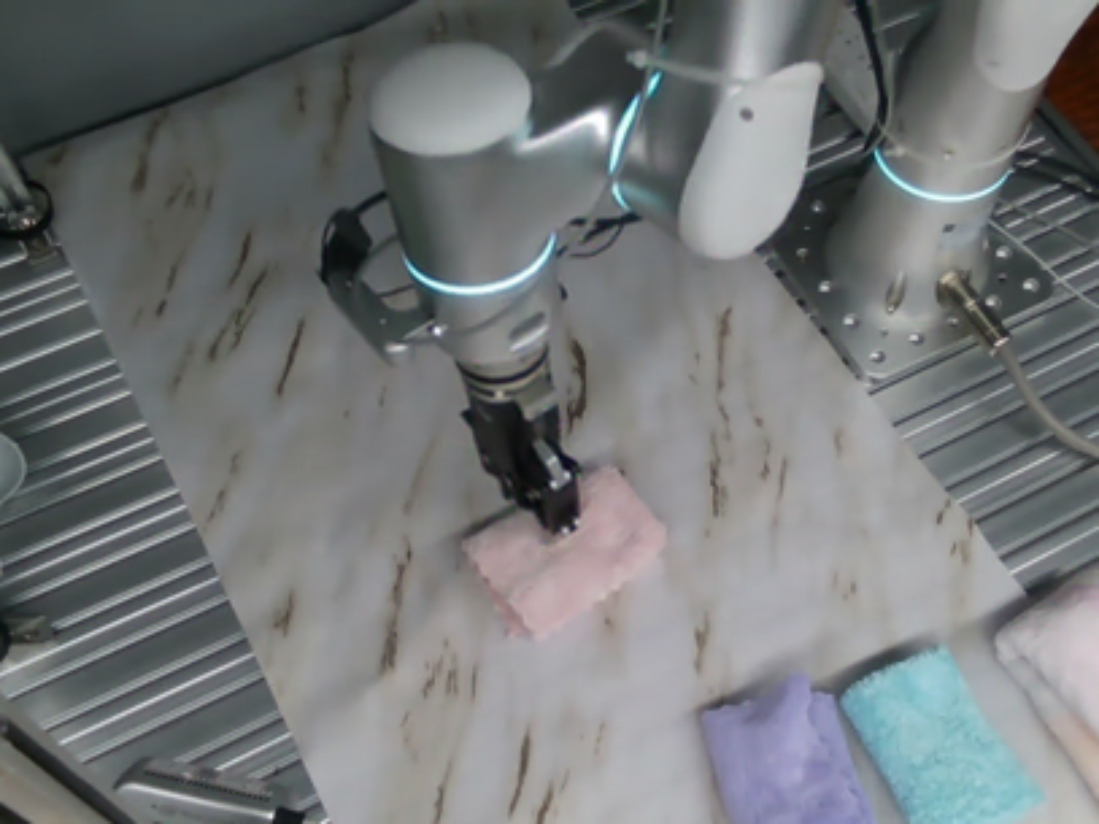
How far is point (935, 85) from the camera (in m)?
0.99
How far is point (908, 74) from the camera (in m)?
1.01
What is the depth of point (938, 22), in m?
0.96
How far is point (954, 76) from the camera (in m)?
0.97
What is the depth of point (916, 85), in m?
1.01
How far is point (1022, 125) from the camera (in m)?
1.03
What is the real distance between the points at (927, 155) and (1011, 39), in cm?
14.6
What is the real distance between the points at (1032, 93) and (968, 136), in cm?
5.8
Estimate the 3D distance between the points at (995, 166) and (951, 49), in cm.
13.3
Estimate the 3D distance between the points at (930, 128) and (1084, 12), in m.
0.14
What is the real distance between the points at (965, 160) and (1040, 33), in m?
0.14
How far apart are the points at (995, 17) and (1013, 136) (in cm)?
15.8
